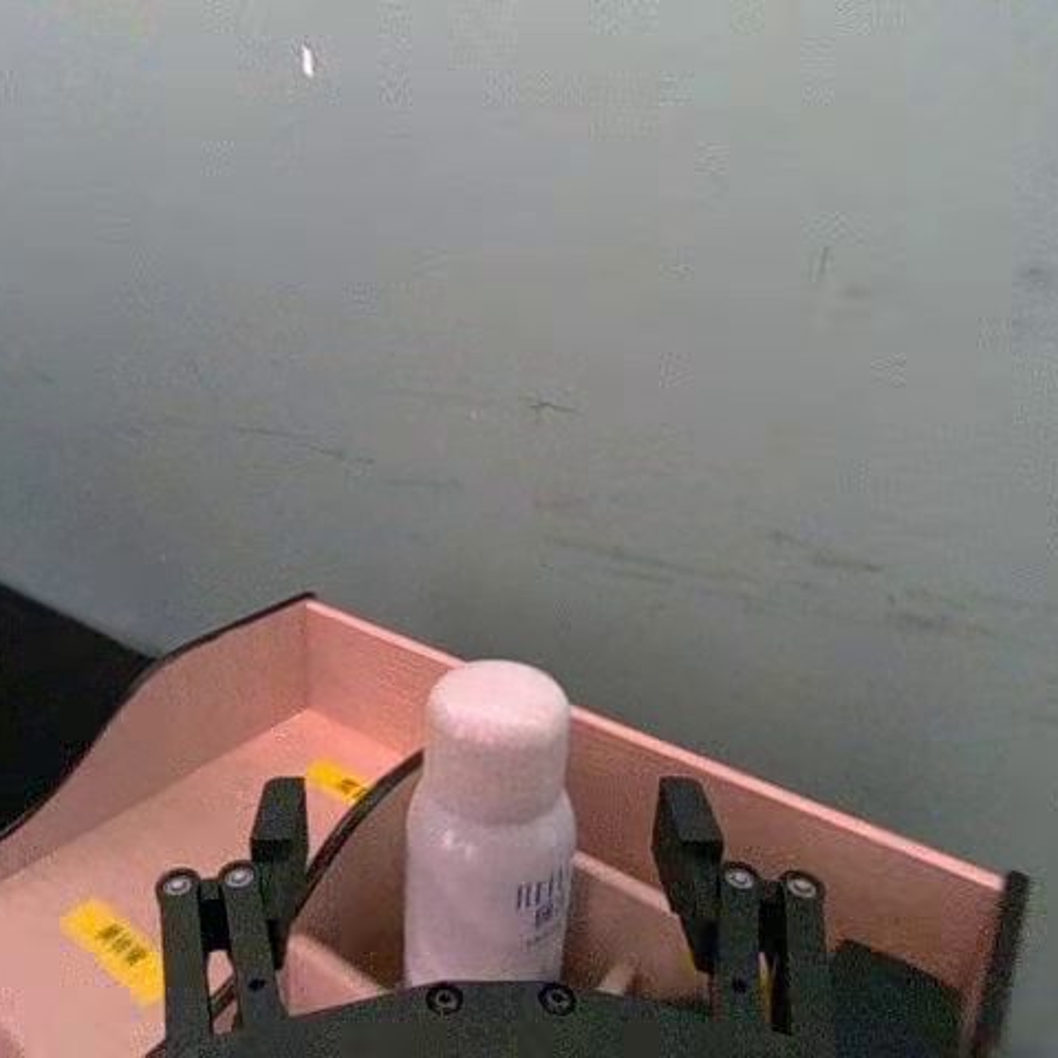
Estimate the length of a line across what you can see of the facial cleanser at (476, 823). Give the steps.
True size ~ 4.3 cm
Edge pixels: (406, 823), (574, 823)
Size in the image = 574 - 406 = 168 px
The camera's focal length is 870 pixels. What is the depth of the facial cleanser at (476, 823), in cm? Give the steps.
Distance from the camera = focal length * true size / size in the image = 870 * 4.3 / 168 = 22.3 cm
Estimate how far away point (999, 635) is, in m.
0.298
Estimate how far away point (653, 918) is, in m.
0.237
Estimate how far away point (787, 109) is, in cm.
28.6
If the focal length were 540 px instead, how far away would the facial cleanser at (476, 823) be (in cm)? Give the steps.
Distance from the camera = focal length * true size / size in the image = 540 * 4.3 / 168 = 13.8 cm
